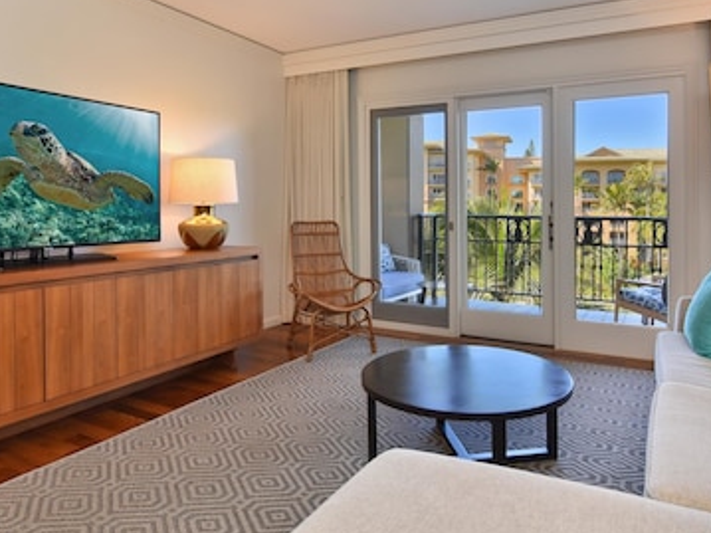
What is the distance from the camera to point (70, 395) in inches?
109

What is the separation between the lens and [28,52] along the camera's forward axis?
9.68 feet

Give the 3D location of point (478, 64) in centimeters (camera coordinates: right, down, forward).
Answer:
(98, -161, 396)

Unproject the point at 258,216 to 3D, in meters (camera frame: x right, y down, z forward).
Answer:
(-0.82, -0.45, 4.64)

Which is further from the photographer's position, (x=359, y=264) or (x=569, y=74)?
(x=359, y=264)

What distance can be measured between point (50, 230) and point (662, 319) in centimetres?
382

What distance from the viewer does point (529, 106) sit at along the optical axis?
150 inches

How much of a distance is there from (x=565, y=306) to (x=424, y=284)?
1.17 m

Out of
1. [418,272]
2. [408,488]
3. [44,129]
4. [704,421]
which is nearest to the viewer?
[408,488]

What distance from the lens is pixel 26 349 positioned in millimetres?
2576

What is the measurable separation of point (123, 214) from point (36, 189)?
1.72 feet

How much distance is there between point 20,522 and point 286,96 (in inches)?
145

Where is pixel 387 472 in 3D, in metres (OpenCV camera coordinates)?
(0.09, 0.50, 1.36)

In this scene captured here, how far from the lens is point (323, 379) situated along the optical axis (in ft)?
11.0

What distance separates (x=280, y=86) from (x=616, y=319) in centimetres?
342

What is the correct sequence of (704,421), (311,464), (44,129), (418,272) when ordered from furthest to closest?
(418,272) > (44,129) > (311,464) > (704,421)

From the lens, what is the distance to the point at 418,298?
14.9 feet

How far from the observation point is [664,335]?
8.72 feet

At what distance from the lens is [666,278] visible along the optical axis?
11.4 feet

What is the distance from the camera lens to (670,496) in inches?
50.4

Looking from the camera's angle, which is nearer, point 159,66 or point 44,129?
point 44,129

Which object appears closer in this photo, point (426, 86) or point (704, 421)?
point (704, 421)

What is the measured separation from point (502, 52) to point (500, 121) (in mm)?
534
